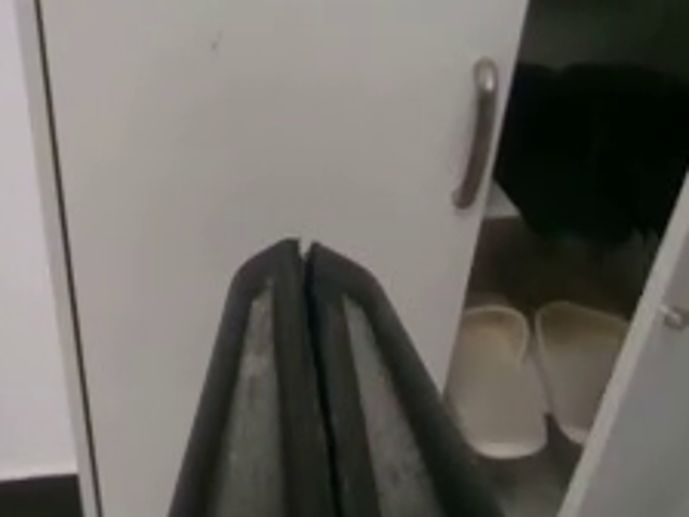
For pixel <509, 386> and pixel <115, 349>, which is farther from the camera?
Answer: pixel <509, 386>
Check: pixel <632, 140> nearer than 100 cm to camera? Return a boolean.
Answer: true
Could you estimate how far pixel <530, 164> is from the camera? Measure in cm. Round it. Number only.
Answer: 70
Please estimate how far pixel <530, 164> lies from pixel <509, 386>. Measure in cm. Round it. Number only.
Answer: 21
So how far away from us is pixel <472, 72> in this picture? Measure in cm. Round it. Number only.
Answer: 53
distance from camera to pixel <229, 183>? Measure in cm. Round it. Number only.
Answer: 53
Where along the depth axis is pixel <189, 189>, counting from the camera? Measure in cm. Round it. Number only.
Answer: 53
